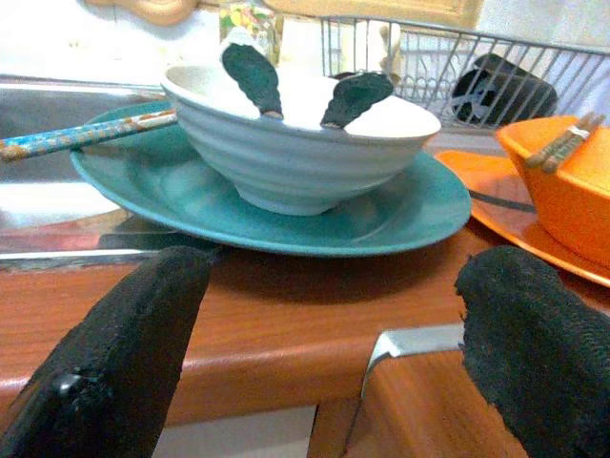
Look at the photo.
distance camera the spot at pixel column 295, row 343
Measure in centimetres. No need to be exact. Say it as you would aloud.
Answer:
fifteen centimetres
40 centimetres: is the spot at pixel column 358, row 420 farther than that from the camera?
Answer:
no
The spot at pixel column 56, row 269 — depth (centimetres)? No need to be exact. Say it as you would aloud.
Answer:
eighteen centimetres
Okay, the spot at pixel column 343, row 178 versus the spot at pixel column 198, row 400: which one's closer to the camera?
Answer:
the spot at pixel column 198, row 400
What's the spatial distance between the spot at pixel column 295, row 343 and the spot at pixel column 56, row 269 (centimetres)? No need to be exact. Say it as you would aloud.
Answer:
twelve centimetres
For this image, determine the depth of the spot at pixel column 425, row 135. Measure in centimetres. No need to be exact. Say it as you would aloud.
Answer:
eighteen centimetres
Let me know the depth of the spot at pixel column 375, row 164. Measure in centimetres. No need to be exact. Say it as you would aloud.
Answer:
eighteen centimetres
